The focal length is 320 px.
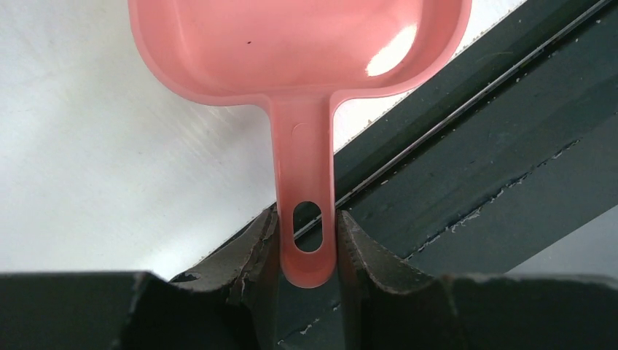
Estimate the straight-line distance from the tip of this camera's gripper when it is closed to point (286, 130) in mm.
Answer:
46

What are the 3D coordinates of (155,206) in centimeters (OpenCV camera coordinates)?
(-10.7, 1.9, 21.3)

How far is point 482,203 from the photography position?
22.7 cm

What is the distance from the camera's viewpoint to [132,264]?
0.229 m

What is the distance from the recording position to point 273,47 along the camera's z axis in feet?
0.471

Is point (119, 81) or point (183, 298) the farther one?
point (119, 81)

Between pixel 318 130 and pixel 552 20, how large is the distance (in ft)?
0.562

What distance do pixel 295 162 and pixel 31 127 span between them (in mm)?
178

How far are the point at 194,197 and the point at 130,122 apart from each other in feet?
0.197

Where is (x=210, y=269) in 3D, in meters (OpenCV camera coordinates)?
(-0.026, 0.023, 0.078)

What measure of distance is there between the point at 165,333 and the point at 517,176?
24.5 cm

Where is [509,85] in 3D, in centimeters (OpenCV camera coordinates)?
(12.6, -5.9, 20.1)

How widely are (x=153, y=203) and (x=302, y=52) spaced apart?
0.474 ft

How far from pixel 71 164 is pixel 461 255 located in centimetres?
27.9

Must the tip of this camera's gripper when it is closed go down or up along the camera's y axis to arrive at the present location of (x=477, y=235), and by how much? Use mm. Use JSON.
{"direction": "down", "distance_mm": 24}

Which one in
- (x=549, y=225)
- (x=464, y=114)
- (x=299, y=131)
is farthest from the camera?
(x=549, y=225)

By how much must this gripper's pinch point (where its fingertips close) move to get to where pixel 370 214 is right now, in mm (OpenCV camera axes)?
(43, 8, 79)

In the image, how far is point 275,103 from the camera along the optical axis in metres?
0.120

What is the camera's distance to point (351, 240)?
0.336 feet

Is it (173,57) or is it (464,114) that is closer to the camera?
(173,57)

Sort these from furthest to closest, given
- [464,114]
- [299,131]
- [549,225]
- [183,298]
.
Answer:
1. [549,225]
2. [464,114]
3. [299,131]
4. [183,298]

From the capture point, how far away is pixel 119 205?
21.2 centimetres

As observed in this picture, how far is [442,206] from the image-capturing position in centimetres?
22.7

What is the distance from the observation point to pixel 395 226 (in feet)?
0.759

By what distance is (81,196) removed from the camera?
0.208m

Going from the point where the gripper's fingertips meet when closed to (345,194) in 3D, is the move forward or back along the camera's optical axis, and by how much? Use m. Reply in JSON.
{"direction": "forward", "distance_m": 0.074}

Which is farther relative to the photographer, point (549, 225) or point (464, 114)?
point (549, 225)
